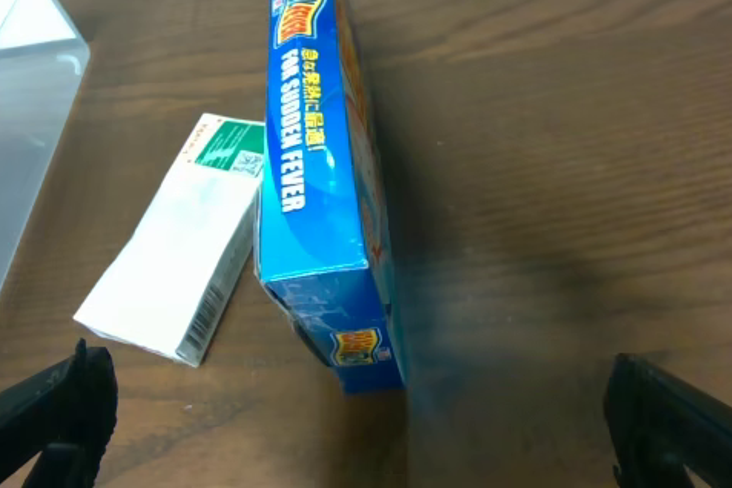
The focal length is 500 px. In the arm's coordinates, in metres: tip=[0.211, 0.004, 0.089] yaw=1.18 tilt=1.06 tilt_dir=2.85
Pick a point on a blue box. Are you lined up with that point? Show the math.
Blue box: at (324, 243)
Spot straight below the gripper: (410, 472)
Gap right in the picture ≈ -0.009 m
Gap up in the picture ≈ 0.035 m
Picture right, in the arm's axes = (cos(yaw), sin(yaw)) = (cos(1.18), sin(1.18)) = (0.381, 0.925)
Picture up, in the arm's axes = (-sin(yaw), cos(yaw)) = (-0.925, 0.381)
Move = gap right × picture right + gap up × picture up = -0.009 × (0.381, 0.925) + 0.035 × (-0.925, 0.381) = (-0.036, 0.005) m
Target = tip + move = (0.211, 0.004) + (-0.036, 0.005) = (0.175, 0.009) m
Length of the move = √((-0.036)² + 0.005²) = 0.036 m
Lined up (within 0.02 m)? 0.036 ≥ 0.02, so no
